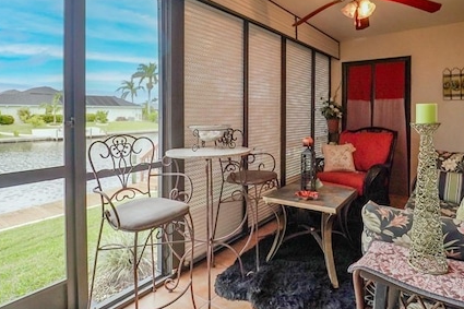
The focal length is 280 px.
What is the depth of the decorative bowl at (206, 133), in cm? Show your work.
Opposite edges: (189, 128), (230, 128)
Real size: about 29.4 cm
Size in the image = 230 - 189 = 41 px
Distance = focal length * real size / size in the image = 280 * 29.4 / 41 = 200.8 cm
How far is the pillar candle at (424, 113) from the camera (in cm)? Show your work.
Opposite edges: (415, 113), (437, 114)
Real size: about 8.5 cm
Size in the image = sqrt((437 - 415)^2 + (114 - 113)^2) = 22 px
Distance = focal length * real size / size in the image = 280 * 8.5 / 22 = 108.2 cm
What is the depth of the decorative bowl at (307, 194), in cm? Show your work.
Opposite edges: (296, 195), (318, 195)
Real size: about 17.8 cm
Size in the image = 318 - 296 = 22 px
Distance = focal length * real size / size in the image = 280 * 17.8 / 22 = 226.5 cm
